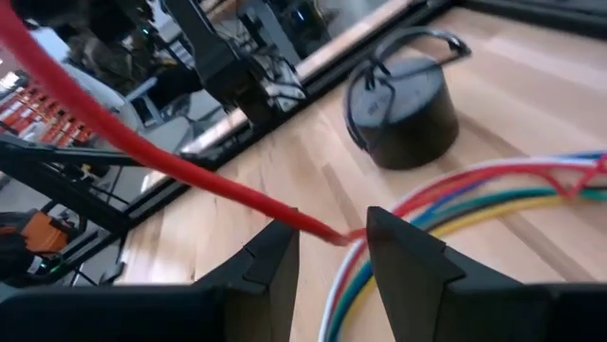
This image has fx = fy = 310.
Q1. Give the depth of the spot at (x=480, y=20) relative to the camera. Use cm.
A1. 44.1 centimeters

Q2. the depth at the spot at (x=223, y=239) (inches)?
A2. 17.1 inches

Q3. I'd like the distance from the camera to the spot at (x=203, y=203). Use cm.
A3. 52.5 centimeters

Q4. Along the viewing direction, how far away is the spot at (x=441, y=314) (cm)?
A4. 6.2 centimeters

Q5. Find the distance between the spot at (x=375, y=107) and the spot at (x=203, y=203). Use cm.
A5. 34.6 centimeters

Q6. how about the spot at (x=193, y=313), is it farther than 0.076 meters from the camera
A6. No

